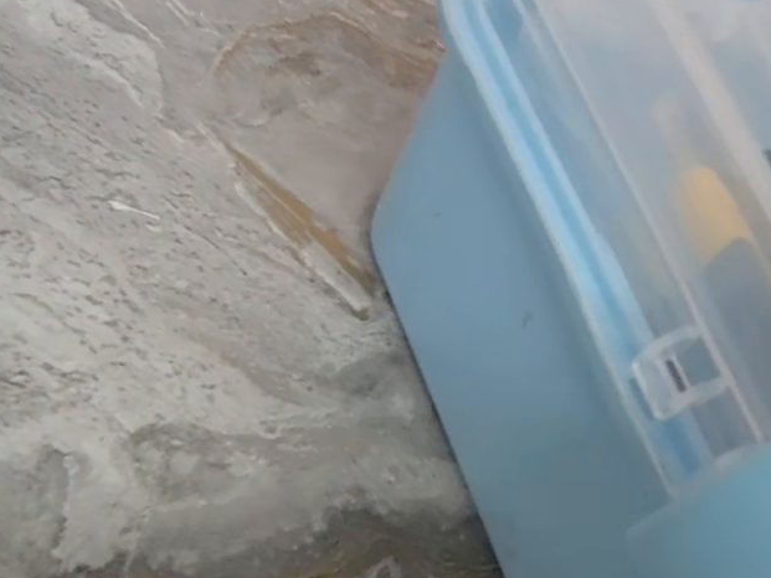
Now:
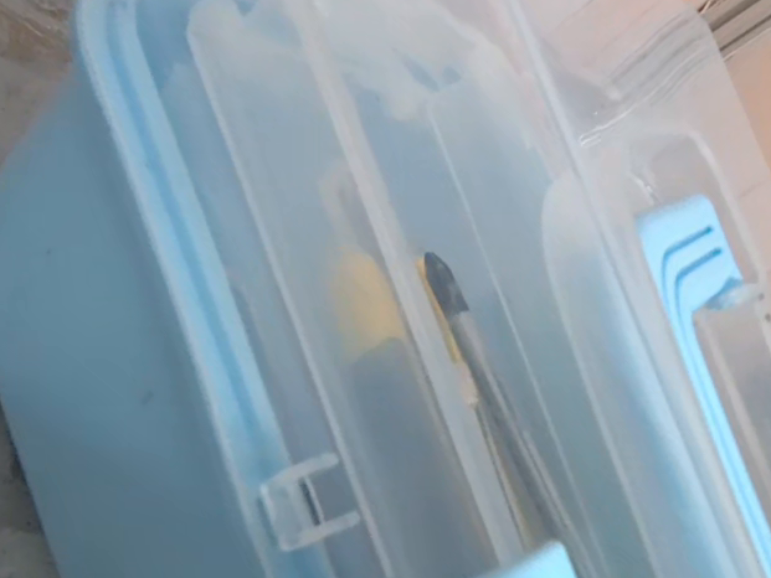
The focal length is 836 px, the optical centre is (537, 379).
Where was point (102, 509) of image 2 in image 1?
[504, 428]
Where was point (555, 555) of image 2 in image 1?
out of view
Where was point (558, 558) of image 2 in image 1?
out of view
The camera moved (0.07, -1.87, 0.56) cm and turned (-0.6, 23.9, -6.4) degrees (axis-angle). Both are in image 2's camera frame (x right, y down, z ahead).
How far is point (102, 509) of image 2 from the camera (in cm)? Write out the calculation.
Match in image 1: (504, 428)
Lens distortion: small, but non-square pixels can throw off triangulation
Depth ≈ 14.9 cm
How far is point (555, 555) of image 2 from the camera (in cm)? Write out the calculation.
Match in image 1: out of view, so can't triangulate
Depth ≈ 9.9 cm
